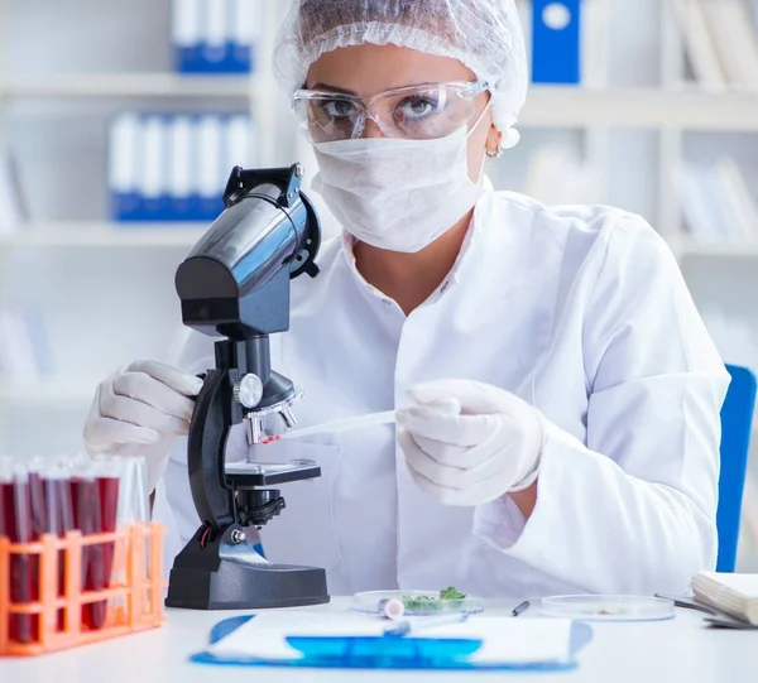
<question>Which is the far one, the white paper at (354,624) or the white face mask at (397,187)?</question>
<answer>white face mask</answer>
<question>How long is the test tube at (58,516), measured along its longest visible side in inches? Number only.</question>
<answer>3.7</answer>
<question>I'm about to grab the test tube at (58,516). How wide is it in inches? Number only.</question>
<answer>0.6</answer>
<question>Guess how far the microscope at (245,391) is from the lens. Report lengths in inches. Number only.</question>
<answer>45.5</answer>
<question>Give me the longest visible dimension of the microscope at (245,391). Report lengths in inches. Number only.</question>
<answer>11.1</answer>
